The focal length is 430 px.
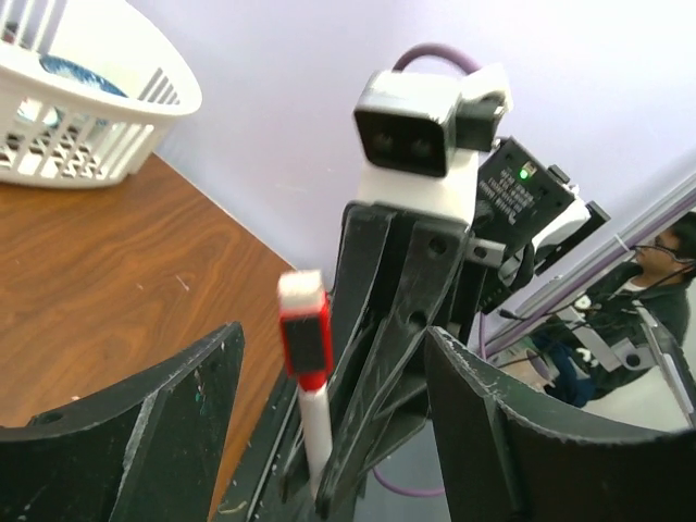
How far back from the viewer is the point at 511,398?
83 mm

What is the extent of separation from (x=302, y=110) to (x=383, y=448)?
65.8cm

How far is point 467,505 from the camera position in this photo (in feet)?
0.30

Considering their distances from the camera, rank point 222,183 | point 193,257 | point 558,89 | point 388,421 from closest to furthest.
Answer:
1. point 388,421
2. point 193,257
3. point 558,89
4. point 222,183

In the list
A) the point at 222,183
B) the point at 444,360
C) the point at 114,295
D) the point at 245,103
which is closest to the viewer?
the point at 444,360

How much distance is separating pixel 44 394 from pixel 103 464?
378 millimetres

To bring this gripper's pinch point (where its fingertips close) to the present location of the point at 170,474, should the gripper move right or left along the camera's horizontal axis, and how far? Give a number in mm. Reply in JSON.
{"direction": "left", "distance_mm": 31}

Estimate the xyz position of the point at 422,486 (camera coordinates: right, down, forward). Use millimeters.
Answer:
(97, 320, 607)

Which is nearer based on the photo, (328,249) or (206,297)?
(206,297)

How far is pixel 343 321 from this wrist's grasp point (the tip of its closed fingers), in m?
0.04

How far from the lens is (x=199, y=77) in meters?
0.74

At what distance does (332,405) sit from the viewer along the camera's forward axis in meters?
0.17

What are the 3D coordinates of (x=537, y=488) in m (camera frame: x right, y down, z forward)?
(0.026, 0.031, 0.059)

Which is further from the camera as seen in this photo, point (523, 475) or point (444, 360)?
point (444, 360)

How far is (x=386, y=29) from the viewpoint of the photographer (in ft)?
2.17

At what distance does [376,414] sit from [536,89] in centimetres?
65.6

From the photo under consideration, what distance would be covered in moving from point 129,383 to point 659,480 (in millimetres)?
93

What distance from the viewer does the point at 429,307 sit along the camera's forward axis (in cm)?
17.9

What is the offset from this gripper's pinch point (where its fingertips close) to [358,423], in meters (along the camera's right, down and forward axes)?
(0.009, 0.036, 0.013)

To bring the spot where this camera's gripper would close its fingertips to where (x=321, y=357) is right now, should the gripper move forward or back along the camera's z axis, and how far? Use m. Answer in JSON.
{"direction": "back", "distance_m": 0.030}

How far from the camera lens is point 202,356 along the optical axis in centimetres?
10.9

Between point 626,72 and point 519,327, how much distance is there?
456mm

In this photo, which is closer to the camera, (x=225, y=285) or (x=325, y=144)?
(x=225, y=285)

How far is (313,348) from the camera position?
116 mm

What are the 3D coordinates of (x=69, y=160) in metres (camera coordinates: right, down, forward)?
(-0.331, -0.121, 0.485)

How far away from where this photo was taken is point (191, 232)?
65.4 cm

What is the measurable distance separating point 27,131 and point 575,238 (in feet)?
2.04
